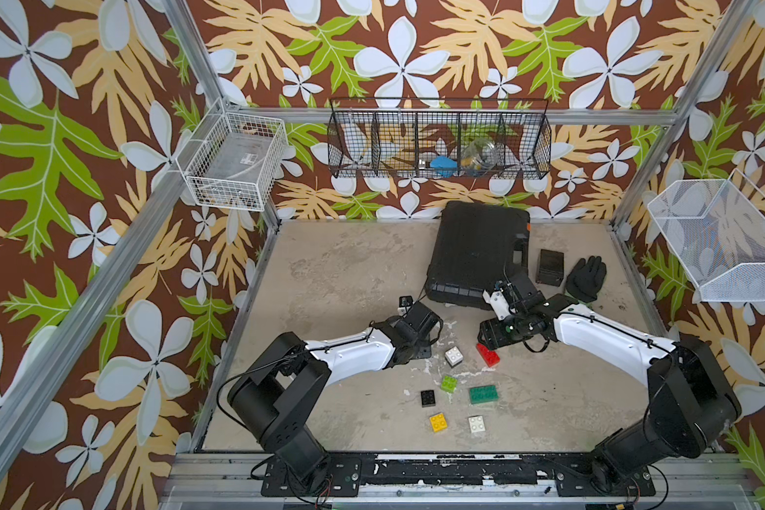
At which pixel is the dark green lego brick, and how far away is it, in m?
(481, 394), 0.855 m
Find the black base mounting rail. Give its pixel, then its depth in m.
(345, 478), 0.750 m
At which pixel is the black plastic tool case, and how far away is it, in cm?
(478, 247), 106.6 cm
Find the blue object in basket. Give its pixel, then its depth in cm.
(444, 166), 94.9 cm
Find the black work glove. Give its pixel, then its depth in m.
(583, 282), 1.057 m
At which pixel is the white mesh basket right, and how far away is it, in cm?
(711, 227), 84.9 cm
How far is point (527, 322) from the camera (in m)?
0.667
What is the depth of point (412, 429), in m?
0.819
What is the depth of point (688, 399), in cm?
44.7
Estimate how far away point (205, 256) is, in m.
0.883
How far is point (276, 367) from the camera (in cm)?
47.7
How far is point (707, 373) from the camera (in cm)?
46.3
